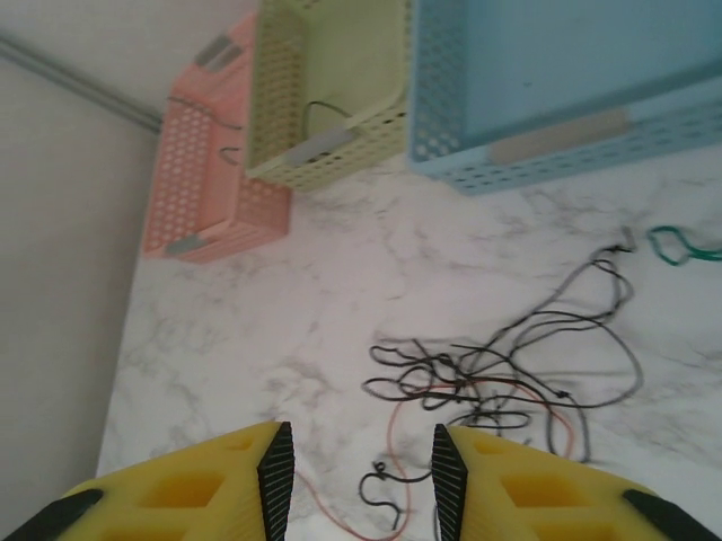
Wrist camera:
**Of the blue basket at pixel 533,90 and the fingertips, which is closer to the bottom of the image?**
the fingertips

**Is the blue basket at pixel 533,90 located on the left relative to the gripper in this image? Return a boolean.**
false

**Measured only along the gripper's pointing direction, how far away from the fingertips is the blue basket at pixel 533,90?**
32.9 centimeters

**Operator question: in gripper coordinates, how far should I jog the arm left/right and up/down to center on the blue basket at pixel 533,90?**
right 13.9 centimeters; up 4.9 centimeters

